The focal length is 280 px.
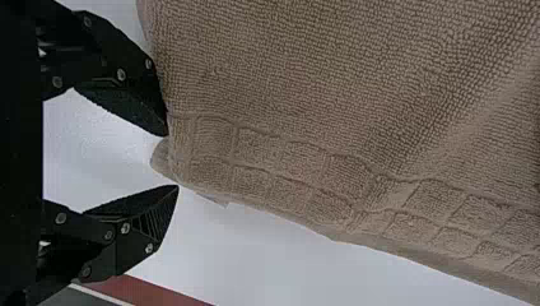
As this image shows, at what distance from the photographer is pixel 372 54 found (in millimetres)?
135

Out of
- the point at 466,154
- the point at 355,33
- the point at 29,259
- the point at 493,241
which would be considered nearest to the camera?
the point at 29,259

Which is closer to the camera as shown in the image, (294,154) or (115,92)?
(115,92)

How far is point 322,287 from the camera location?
256 mm

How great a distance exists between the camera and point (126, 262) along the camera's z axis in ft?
0.464

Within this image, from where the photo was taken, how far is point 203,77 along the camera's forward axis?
0.161 metres

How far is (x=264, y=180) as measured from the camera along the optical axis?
20.1 cm

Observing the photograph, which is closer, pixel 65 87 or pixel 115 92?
pixel 65 87

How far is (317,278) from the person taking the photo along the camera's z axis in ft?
0.820

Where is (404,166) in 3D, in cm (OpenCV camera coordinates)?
(7.8, 0.9, 16.5)

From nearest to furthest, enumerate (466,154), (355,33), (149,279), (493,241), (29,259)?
(29,259), (355,33), (466,154), (493,241), (149,279)

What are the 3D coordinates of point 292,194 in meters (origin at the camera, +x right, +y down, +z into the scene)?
(0.013, 0.031, 0.201)

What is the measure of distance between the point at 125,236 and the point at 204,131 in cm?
7.8

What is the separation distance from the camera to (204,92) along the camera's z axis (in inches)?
6.57

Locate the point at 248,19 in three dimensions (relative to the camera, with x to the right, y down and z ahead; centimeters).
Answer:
(-1.3, -6.8, 14.1)

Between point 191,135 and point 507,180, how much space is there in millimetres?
197

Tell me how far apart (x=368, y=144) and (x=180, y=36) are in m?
0.124

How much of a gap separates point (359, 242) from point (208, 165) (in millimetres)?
127

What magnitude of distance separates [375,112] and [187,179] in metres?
0.139

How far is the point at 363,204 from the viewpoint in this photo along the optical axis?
186 millimetres

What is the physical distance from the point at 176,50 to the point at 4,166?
9.4cm

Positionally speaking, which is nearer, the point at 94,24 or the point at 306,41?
the point at 94,24

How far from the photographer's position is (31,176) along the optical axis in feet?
0.313
